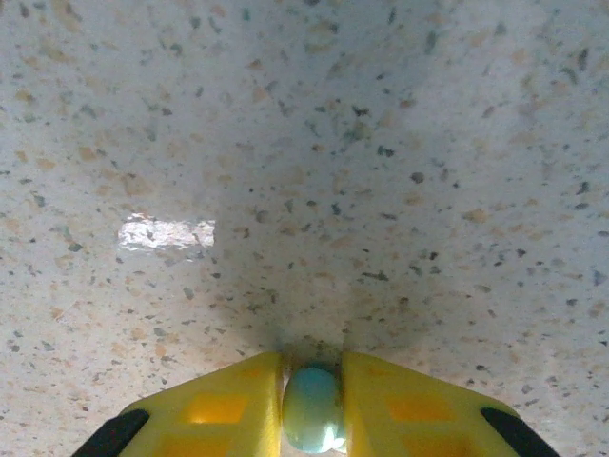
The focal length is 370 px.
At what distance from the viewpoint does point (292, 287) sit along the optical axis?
3.20 inches

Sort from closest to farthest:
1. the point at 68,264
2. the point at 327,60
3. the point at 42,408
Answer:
the point at 327,60 < the point at 68,264 < the point at 42,408

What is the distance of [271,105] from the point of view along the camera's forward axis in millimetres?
63

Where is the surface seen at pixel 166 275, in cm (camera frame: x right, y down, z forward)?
(-3.1, 1.0, 8.2)

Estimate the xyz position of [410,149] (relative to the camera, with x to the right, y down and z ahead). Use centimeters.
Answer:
(1.8, -1.4, 6.4)

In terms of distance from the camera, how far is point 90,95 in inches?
2.51

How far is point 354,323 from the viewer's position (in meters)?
0.09

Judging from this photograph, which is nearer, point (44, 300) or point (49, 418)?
point (44, 300)

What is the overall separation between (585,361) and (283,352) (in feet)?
0.23

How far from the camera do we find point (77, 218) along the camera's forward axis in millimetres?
77

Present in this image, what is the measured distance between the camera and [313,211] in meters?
0.07

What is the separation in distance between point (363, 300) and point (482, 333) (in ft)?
0.09

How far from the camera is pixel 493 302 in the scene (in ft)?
0.26

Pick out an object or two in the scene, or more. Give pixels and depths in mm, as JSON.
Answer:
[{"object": "speckled counter", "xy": [304, 171], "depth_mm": 68}, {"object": "pale blue earbud", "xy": [313, 412], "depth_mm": 84}]

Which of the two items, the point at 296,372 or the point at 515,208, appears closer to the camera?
the point at 515,208

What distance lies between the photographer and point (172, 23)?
5.7 centimetres

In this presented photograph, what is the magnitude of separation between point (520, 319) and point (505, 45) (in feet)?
0.18

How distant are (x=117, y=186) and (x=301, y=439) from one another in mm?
68
